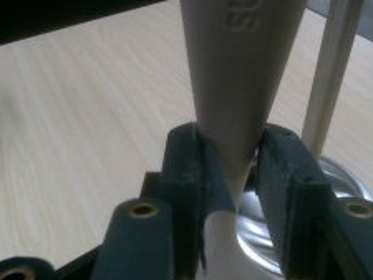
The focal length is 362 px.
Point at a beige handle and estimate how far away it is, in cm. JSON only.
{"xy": [246, 29], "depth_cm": 6.7}
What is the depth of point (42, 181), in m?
0.372
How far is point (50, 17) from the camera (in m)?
0.769
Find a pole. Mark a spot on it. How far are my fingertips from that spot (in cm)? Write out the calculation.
Where the fingertips would meet: at (223, 148), depth ≈ 11.2 cm
Pole: at (342, 29), depth ≈ 21.9 cm
Ahead = object depth - fingertip depth = 21.9 - 11.2 = 10.7 cm
Right of the fingertips ≈ 8.1 cm
Down from the fingertips ≈ -6.7 cm
Straight-line distance = √(ahead² + right² + down²) = √(10.7² + 8.1² + (-6.7)²) = 15.0 cm
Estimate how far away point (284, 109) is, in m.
0.444
